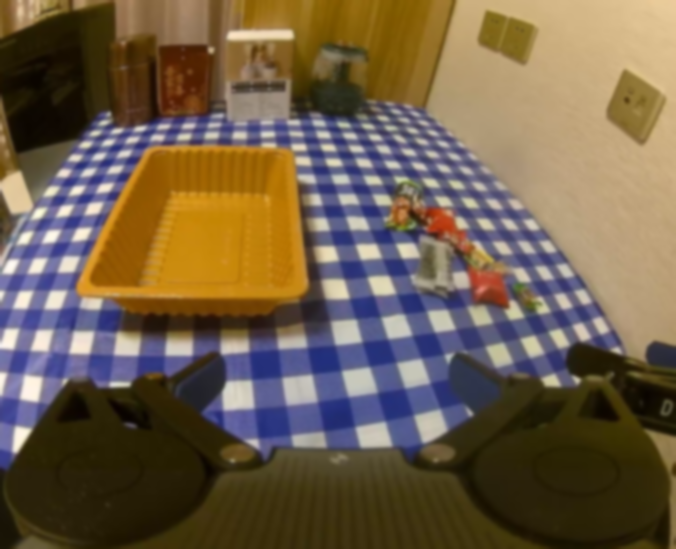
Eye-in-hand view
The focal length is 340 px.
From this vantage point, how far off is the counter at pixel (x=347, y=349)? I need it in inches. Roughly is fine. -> approximately 13 in
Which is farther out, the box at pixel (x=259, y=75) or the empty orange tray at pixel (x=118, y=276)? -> the box
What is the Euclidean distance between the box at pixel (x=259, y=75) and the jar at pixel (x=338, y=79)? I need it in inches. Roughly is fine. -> approximately 7 in
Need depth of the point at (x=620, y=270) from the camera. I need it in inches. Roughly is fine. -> approximately 15 in
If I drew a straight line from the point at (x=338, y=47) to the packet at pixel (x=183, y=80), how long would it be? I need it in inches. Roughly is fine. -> approximately 13 in
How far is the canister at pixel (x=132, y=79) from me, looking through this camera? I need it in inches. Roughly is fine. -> approximately 20 in
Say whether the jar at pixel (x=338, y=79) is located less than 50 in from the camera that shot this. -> yes
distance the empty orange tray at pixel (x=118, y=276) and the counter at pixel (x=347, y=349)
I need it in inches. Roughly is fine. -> approximately 10 in
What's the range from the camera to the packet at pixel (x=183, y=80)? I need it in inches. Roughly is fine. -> approximately 23 in
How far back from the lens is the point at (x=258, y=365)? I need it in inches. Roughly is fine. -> approximately 12 in
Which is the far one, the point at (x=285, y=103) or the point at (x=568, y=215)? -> the point at (x=285, y=103)
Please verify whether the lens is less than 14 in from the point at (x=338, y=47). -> no
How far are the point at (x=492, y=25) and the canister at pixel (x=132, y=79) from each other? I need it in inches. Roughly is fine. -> approximately 31 in
